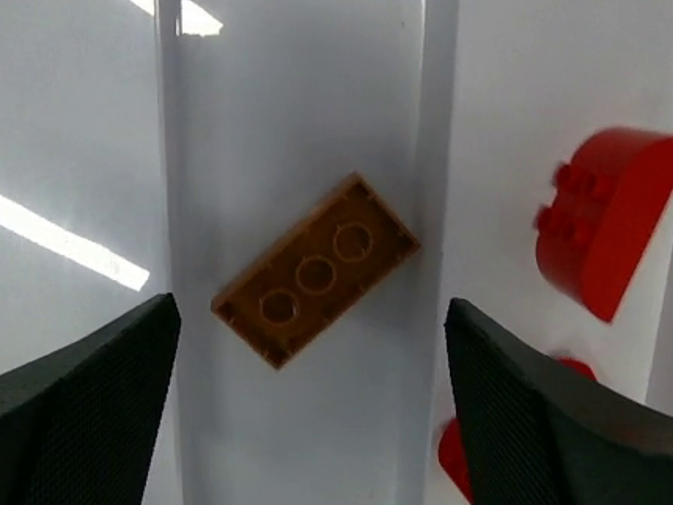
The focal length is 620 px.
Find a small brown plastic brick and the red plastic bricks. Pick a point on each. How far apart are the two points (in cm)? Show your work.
Small brown plastic brick: pixel (315, 271), depth ≈ 19.5 cm
Red plastic bricks: pixel (604, 214), depth ≈ 18.6 cm
Offset across the image ≈ 9.0 cm
Depth offset = 19.5 - 18.6 = 0.9 cm
Total distance = sqrt(offset across the image^2 + depth offset^2) = sqrt(9.0^2 + 0.9^2) = 9.0 cm
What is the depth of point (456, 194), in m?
0.21
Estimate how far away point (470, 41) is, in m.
0.20
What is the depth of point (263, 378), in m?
0.22
